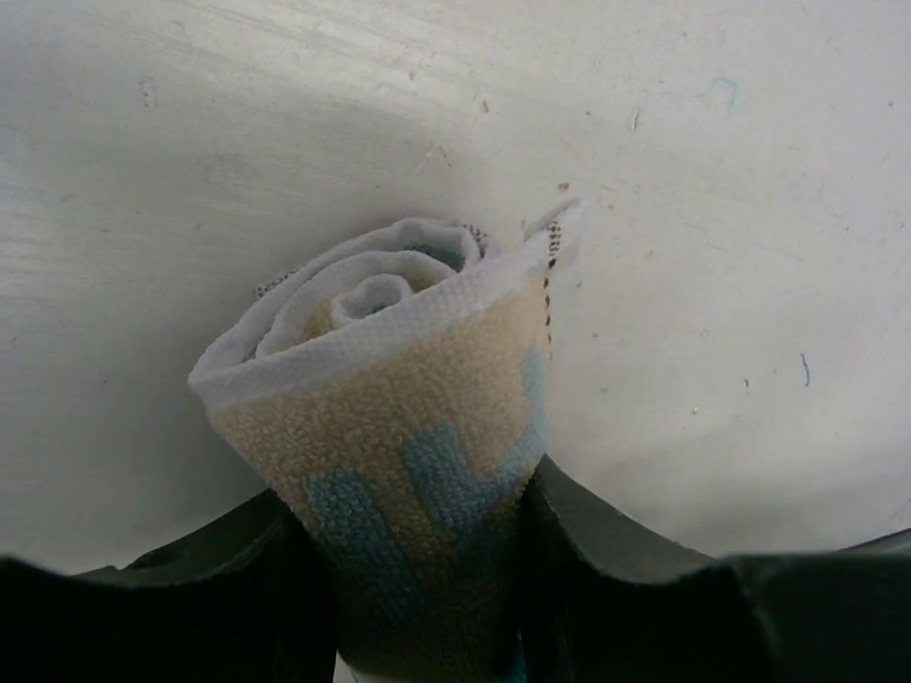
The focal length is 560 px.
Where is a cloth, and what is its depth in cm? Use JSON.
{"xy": [377, 384], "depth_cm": 8.9}
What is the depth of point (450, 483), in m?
0.097
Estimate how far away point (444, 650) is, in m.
0.109
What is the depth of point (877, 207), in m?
0.238
